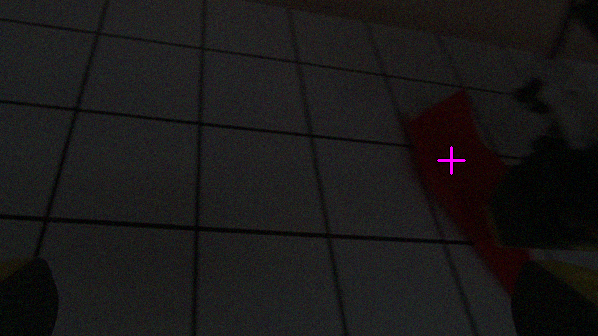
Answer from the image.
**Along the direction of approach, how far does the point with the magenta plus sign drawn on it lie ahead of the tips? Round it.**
0.30 metres

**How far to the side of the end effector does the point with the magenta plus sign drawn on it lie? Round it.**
right: 0.16 metres

